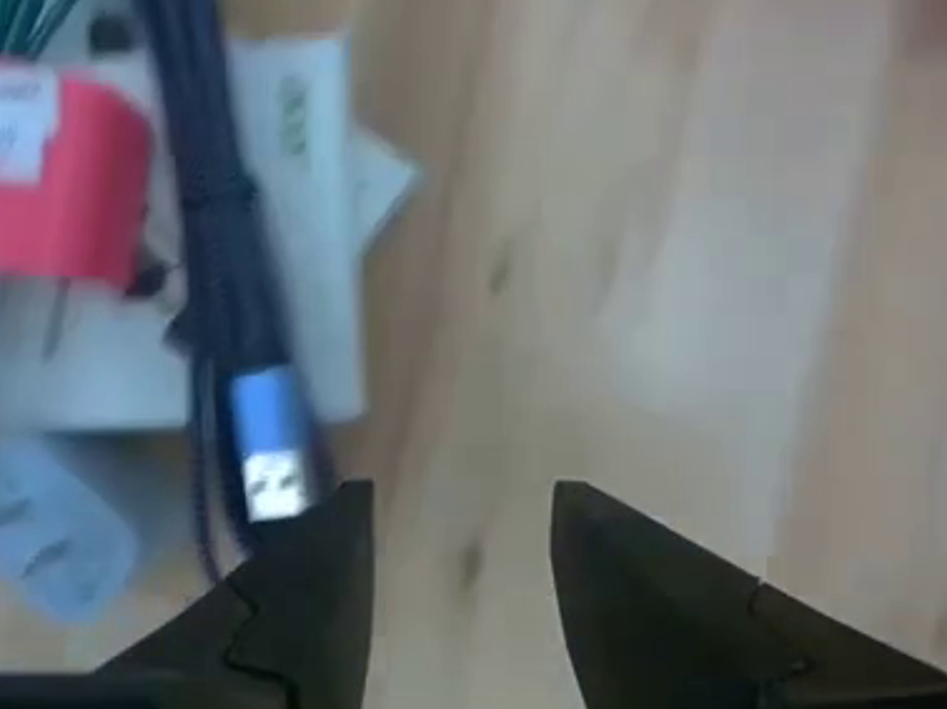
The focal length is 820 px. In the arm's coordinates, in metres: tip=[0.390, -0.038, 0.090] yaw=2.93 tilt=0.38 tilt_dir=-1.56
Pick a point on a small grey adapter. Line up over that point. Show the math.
Small grey adapter: at (48, 529)
Where the gripper would land: (467, 448)
Gap right in the image ≈ -0.090 m
Gap up in the image ≈ -0.015 m
Image right, in the arm's axes = (cos(yaw), sin(yaw)) = (cos(2.93), sin(2.93)) = (-0.978, 0.210)
Image up, in the arm's axes = (-sin(yaw), cos(yaw)) = (-0.210, -0.978)
Move = gap right × image right + gap up × image up = -0.090 × (-0.978, 0.210) + (-0.015) × (-0.210, -0.978) = (0.091, -0.004) m
Target = tip + move = (0.390, -0.038) + (0.091, -0.004) = (0.481, -0.042) m
Distance to move = √(0.091² + (-0.004)²) = 0.091 m
Lined up to begin with (within 0.02 m)? 0.091 ≥ 0.02, so no
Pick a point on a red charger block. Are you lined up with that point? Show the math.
Red charger block: at (16, 166)
Where the gripper would land: (467, 448)
Gap right in the image ≈ -0.083 m
Gap up in the image ≈ 0.057 m
Image right, in the arm's axes = (cos(yaw), sin(yaw)) = (cos(2.93), sin(2.93)) = (-0.978, 0.210)
Image up, in the arm's axes = (-sin(yaw), cos(yaw)) = (-0.210, -0.978)
Move = gap right × image right + gap up × image up = -0.083 × (-0.978, 0.210) + 0.057 × (-0.210, -0.978) = (0.069, -0.073) m
Target = tip + move = (0.390, -0.038) + (0.069, -0.073) = (0.459, -0.111) m
Distance to move = √(0.069² + (-0.073)²) = 0.100 m
Lined up (within 0.02 m)? 0.100 ≥ 0.02, so no
